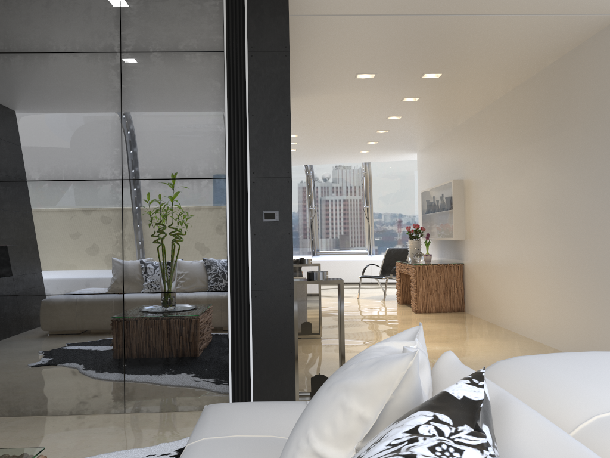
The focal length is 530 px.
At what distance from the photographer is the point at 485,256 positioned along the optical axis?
285 inches

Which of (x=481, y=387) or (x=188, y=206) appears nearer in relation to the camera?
(x=481, y=387)

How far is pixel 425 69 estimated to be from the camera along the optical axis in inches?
216

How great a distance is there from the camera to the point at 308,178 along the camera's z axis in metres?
13.5

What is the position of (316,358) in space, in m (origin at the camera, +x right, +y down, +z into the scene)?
(0.08, 0.90, 3.69)

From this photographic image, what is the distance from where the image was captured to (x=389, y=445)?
74 cm

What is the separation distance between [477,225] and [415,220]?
19.3 feet

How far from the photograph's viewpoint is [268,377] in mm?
3622

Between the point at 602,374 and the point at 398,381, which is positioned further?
the point at 602,374

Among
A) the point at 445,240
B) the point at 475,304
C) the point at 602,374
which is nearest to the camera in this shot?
the point at 602,374

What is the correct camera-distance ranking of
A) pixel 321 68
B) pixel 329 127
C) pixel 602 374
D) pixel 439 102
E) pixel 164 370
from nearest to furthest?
pixel 602 374 → pixel 164 370 → pixel 321 68 → pixel 439 102 → pixel 329 127

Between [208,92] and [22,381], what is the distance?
233 centimetres

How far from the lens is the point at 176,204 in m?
3.62

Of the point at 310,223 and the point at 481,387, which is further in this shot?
the point at 310,223

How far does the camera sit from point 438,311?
808cm

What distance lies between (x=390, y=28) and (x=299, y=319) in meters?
2.52

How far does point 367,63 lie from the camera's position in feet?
17.3

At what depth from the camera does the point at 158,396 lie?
3.59m

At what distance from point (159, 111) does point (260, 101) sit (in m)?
0.70

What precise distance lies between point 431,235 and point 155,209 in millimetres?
6547

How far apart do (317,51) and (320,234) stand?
30.3 feet

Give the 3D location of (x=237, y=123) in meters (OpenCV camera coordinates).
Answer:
(-0.47, -0.73, 3.66)

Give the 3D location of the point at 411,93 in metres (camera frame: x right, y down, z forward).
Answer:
(1.29, -1.64, 6.38)
